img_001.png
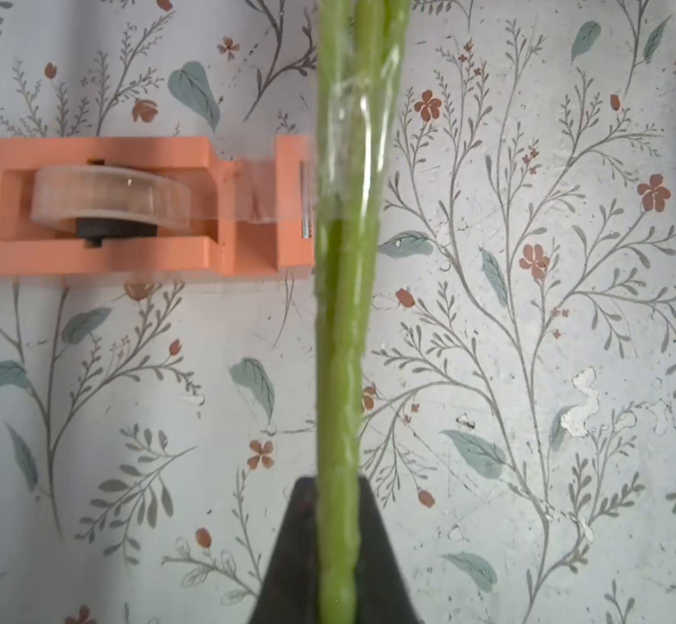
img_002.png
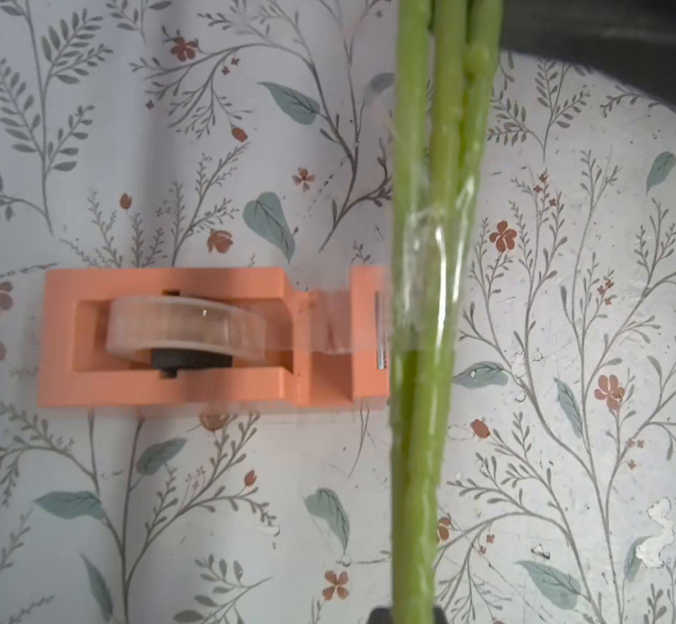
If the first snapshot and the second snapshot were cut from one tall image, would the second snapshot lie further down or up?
Up

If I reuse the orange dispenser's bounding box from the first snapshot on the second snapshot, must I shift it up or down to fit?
Down

